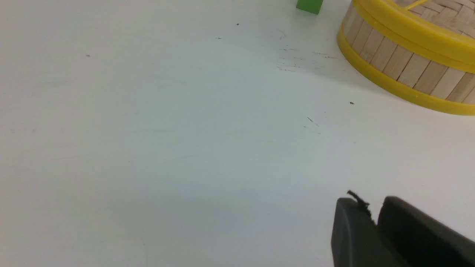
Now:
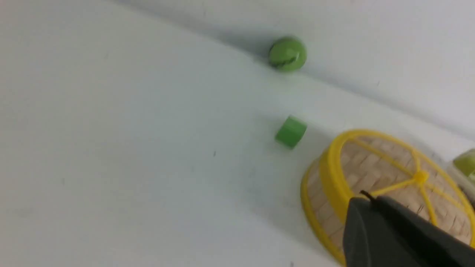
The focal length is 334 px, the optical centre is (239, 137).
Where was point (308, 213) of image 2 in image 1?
[350, 58]
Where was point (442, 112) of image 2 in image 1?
out of view
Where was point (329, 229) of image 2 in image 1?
[378, 62]
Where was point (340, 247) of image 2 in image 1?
[394, 77]
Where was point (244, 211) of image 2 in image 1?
[282, 64]
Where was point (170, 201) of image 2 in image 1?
[202, 61]
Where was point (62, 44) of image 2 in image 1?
out of view
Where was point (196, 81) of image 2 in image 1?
out of view
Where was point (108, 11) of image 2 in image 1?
out of view
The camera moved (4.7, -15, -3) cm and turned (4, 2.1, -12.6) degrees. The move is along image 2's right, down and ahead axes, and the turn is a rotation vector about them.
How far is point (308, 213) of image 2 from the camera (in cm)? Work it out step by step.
In image 1: (350, 58)
Lens distortion: small
With the camera's turn undone = (350, 58) rotated by (-4, -2.1, 12.6) degrees = (347, 107)
Disparity in y = 107 - 213 = -106 px
Pixels from centre = 107 - 137 = -30 px
Depth = (focal length · move down - pixels from centre · move ahead) / disparity = (334 · (-15) - (-30) · (-3)) / (-106) = (-5010 - 90) / (-106) = -5100 / (-106) = 48.1 cm
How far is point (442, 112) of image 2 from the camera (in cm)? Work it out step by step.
In image 1: out of view, so can't triangulate
Estimated depth ≈ 77.4 cm
